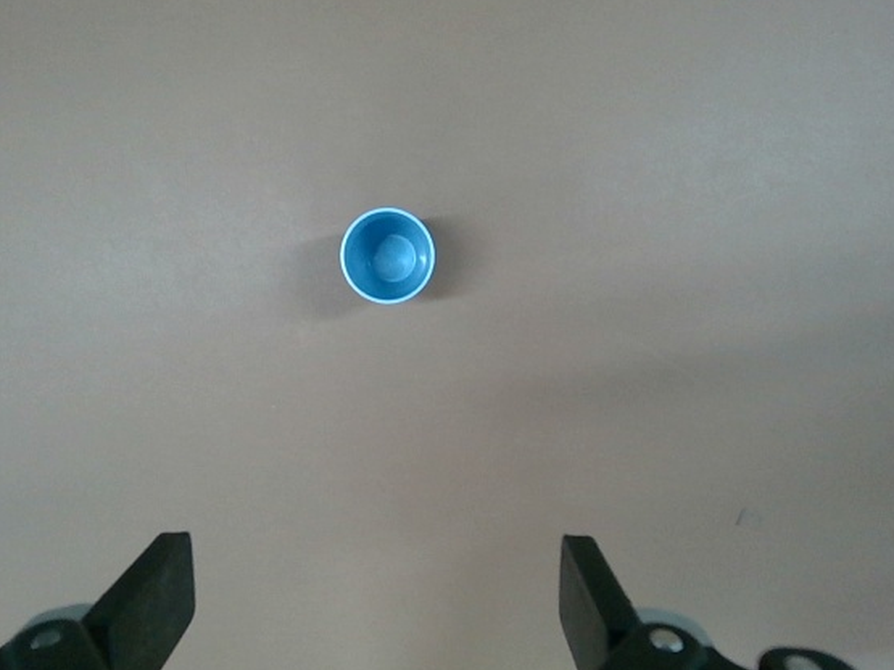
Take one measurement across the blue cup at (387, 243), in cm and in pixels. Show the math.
Real size ~ 8.3 cm
Endpoints: (387, 208), (387, 303)
Apparent size = 303 - 208 = 95 px
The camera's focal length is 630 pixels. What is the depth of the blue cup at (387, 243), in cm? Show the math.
Depth = focal length * real size / apparent size = 630 * 8.3 / 95 = 55.0 cm
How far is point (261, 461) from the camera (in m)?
0.641
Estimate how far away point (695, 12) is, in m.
0.597
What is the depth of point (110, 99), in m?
0.601
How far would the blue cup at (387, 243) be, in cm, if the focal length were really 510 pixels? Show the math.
Depth = focal length * real size / apparent size = 510 * 8.3 / 95 = 44.6 cm
